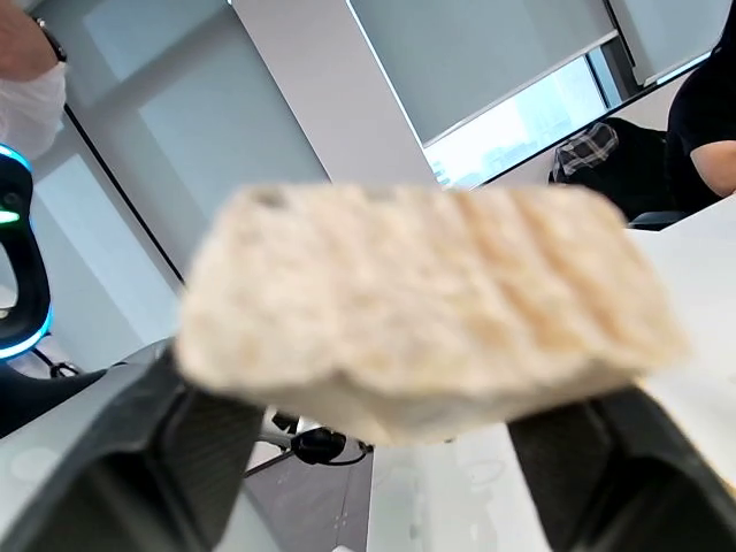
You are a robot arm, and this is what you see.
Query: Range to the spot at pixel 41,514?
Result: 4.0 centimeters
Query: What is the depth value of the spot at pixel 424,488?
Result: 43.6 centimeters
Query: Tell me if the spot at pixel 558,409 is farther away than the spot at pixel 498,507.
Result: Nope
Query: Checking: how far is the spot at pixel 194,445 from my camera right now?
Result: 5.6 centimeters
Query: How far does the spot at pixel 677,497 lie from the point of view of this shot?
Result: 4.7 centimeters
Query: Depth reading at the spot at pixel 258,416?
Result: 7.4 centimeters
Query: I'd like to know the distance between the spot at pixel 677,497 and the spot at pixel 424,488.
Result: 44.6 centimeters
